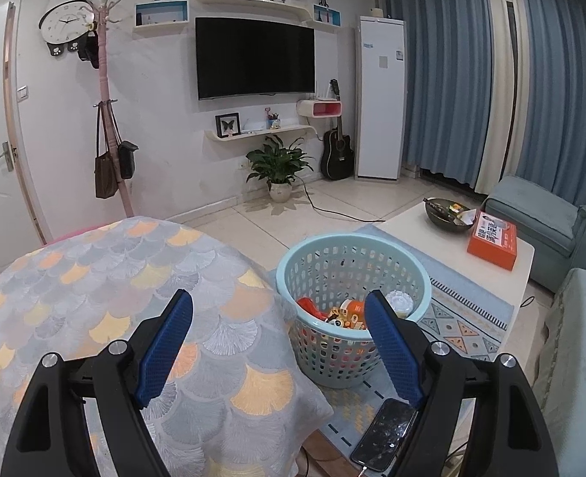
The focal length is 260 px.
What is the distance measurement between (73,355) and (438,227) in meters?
1.227

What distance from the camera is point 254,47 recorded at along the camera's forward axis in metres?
1.546

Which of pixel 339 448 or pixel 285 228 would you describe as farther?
pixel 285 228

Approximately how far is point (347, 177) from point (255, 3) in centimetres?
188.7

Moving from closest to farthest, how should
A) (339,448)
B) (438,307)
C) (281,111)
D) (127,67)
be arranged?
(339,448), (438,307), (127,67), (281,111)

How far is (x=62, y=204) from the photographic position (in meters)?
1.213

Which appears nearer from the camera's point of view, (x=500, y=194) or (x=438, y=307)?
(x=438, y=307)

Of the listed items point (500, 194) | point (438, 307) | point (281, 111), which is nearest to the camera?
point (438, 307)

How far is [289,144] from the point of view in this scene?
2.205 m

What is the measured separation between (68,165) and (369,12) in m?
3.218

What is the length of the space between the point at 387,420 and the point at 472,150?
2502 millimetres

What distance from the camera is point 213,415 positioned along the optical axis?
168 millimetres

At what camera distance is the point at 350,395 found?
469 mm

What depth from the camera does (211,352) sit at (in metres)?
0.219

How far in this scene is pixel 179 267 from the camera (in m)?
0.316

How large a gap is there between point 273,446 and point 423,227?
1.063m

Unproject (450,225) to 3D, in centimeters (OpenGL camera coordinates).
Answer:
(65.9, 4.9, -95.8)

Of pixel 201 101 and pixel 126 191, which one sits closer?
pixel 126 191

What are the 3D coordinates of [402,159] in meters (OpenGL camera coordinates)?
(1.208, 0.848, -2.602)

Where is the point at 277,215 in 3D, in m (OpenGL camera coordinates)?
(-0.116, 0.169, -1.959)

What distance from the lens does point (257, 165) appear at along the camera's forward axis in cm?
194.4

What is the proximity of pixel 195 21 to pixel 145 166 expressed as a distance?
1.063 metres

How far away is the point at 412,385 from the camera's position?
6.7 centimetres
